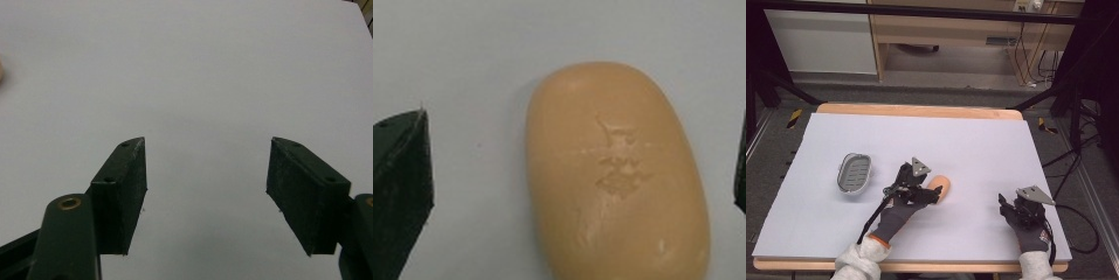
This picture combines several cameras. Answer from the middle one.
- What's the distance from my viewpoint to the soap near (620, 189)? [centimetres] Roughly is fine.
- 14 centimetres
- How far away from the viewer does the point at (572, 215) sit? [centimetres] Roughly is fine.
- 13 centimetres
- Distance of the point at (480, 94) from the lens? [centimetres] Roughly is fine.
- 18 centimetres
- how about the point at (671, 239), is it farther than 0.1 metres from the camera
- yes
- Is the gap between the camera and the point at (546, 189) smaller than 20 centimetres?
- yes
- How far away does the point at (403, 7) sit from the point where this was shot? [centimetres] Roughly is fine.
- 20 centimetres
